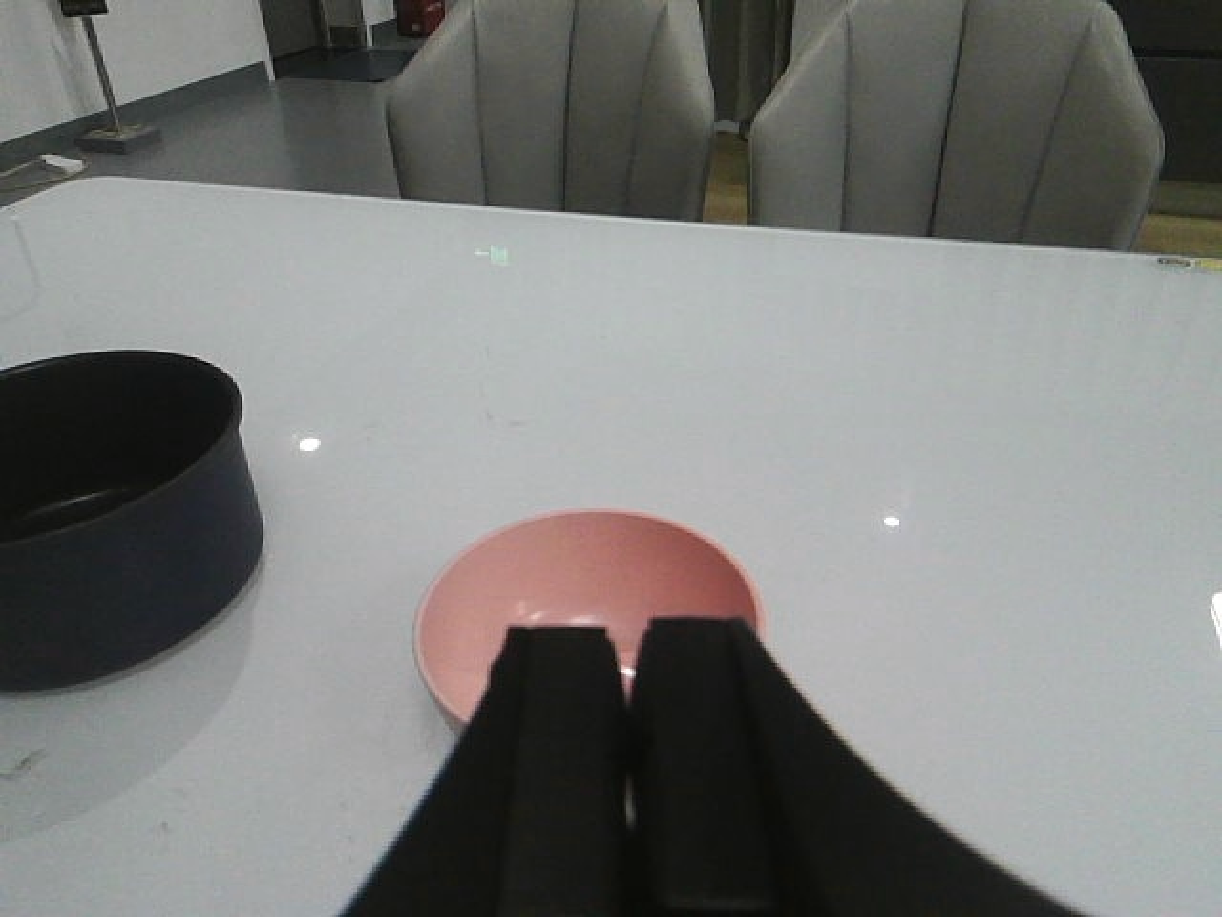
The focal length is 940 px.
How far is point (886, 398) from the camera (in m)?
0.617
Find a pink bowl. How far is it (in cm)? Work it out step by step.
Pixel: (596, 568)
Edge pixels: (414, 638), (738, 565)
Apparent size = √((738 − 414)² + (638 − 565)²) = 332 px
Physical size ≈ 13.4 cm
Depth = focal length × physical size / apparent size = 940 × 13.4 / 332 = 37.9 cm
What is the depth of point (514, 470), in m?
0.555
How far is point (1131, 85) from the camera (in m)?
1.070
